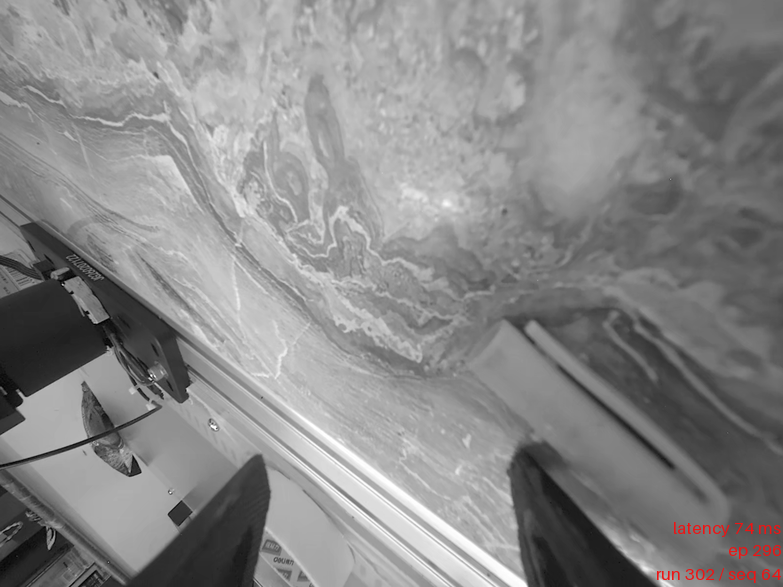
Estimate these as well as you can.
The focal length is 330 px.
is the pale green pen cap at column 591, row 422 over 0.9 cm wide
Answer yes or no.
yes
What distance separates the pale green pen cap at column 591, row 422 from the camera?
7.3 cm
